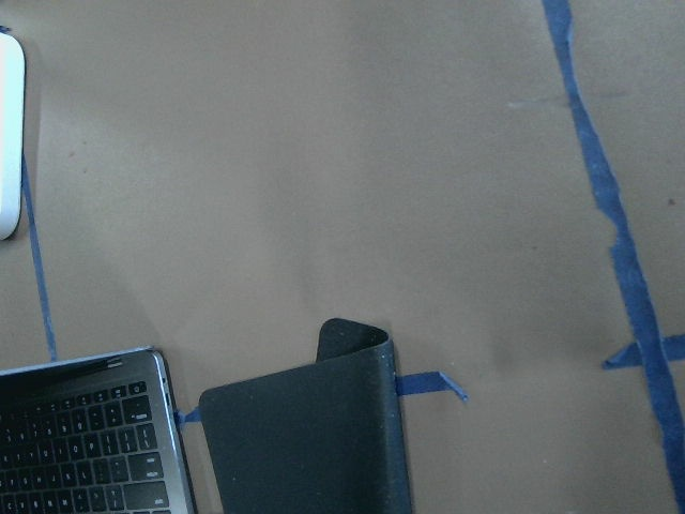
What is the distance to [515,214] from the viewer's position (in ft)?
0.749

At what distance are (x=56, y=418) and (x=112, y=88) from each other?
0.248m

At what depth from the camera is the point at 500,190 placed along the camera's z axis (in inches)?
9.11

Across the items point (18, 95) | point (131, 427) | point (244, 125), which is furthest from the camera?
point (18, 95)

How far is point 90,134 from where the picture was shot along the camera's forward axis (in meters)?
0.367

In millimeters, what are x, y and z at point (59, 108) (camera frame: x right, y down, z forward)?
(-221, -114, 383)

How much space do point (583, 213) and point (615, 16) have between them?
0.084 m

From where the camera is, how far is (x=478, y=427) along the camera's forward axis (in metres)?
0.236

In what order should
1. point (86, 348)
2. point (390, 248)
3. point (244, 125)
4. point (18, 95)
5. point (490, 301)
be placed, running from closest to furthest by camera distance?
point (490, 301) < point (390, 248) < point (244, 125) < point (86, 348) < point (18, 95)

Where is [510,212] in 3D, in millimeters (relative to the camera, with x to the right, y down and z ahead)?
(77, -20, 229)

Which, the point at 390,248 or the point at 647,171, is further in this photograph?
the point at 390,248

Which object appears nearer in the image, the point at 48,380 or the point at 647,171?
the point at 647,171

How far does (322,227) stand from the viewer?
27.6 centimetres

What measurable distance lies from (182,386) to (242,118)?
17.6 centimetres

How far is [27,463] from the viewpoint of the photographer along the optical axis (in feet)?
1.280

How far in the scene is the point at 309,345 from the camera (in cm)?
28.0

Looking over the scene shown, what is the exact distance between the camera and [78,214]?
0.373 m

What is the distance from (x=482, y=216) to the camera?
0.235 meters

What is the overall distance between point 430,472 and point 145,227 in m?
0.240

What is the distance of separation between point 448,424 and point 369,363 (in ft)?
0.161

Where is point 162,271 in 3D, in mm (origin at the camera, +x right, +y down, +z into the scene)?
(-122, 11, 333)

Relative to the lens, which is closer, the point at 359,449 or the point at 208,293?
the point at 359,449

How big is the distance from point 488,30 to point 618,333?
149 millimetres
